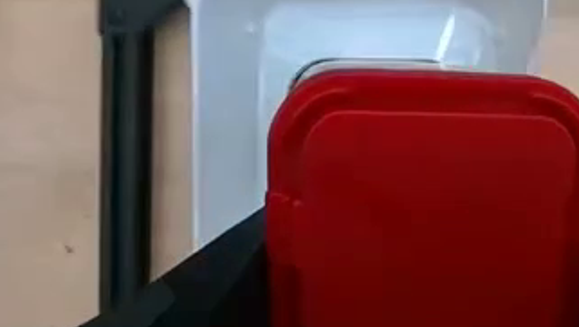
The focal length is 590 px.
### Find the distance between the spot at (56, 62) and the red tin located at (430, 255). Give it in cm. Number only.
30.1

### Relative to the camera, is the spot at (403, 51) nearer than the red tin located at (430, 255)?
No.

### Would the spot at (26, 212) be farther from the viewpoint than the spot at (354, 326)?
Yes.

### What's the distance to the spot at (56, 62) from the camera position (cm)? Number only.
33.8

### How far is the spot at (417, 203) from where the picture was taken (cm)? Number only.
8.4

